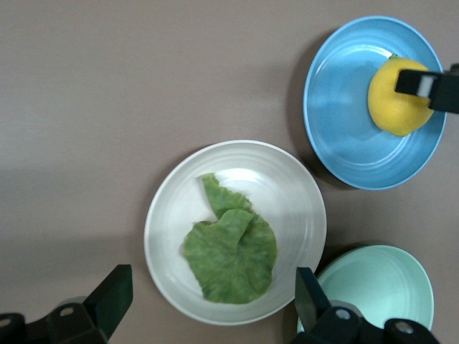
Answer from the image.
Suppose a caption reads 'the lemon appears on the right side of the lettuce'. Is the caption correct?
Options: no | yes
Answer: yes
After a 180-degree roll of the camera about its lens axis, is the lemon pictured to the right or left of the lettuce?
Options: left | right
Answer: left
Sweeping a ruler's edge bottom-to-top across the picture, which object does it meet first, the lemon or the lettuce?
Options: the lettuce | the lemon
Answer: the lettuce
